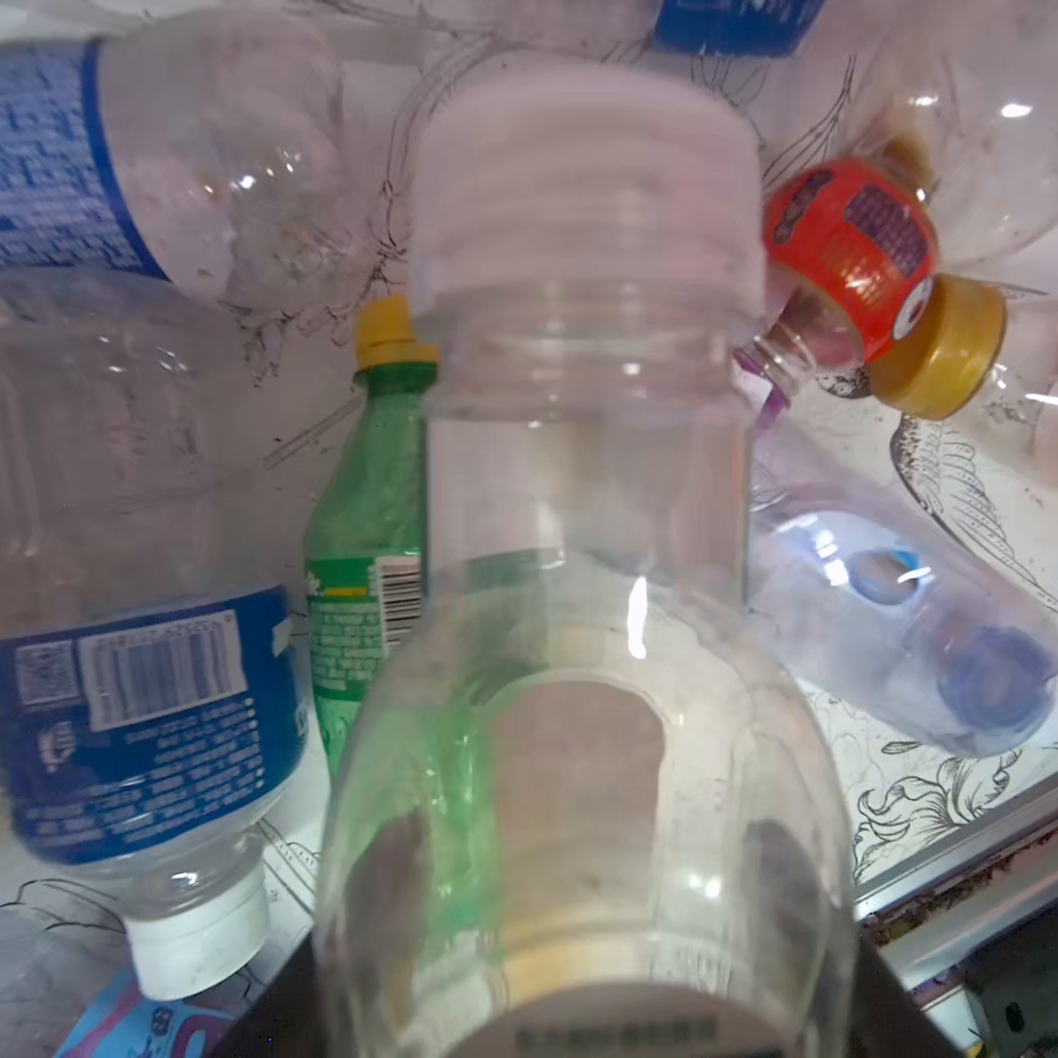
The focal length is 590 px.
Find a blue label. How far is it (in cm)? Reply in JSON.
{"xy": [152, 725], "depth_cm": 13.0}
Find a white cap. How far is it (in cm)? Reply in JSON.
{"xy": [192, 945], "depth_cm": 14.4}
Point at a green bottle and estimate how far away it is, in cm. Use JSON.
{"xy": [363, 541], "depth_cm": 13.9}
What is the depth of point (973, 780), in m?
0.23
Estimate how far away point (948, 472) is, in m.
0.22
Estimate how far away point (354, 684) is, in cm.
13.8
